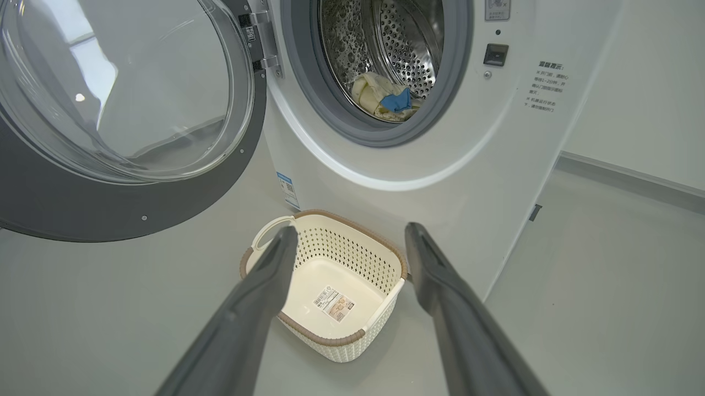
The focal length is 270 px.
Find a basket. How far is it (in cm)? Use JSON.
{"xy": [348, 276], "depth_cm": 61.9}
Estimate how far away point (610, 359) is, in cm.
45.9
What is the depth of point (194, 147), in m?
0.470
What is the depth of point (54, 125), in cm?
33.4
